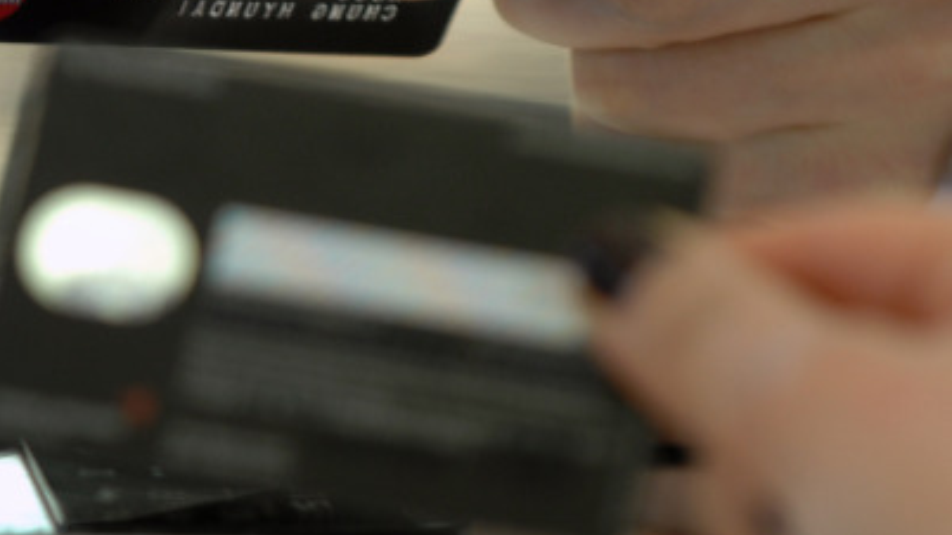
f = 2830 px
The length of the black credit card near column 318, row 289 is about 7.9 cm.
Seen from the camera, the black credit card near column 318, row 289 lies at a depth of 33.2 cm.
